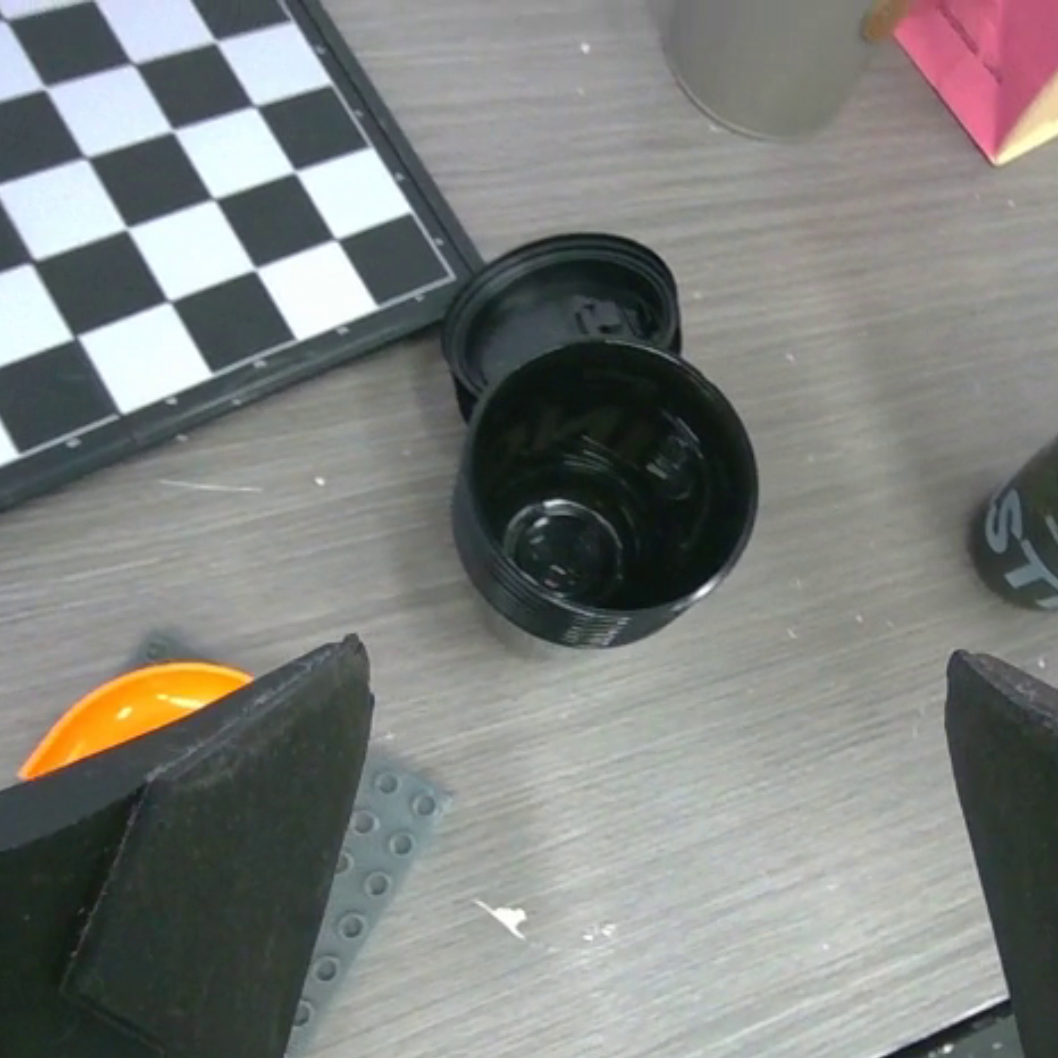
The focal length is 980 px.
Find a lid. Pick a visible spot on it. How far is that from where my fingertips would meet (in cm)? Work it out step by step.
Where the fingertips would meet: pixel (655, 668), depth ≈ 14.9 cm
Lid: pixel (582, 284), depth ≈ 38.8 cm
Ahead = object depth − fingertip depth = 38.8 − 14.9 = 23.9 cm
Right of the fingertips ≈ -3.3 cm
Down from the fingertips ≈ -12.3 cm
Straight-line distance = √(ahead² + right² + down²) = √(23.9² + (-3.3)² + (-12.3)²) = 27.1 cm
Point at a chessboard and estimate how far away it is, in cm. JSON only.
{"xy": [80, 216], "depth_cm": 38.3}
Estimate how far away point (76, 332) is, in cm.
37.0
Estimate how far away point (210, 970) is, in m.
0.098
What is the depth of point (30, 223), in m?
0.376
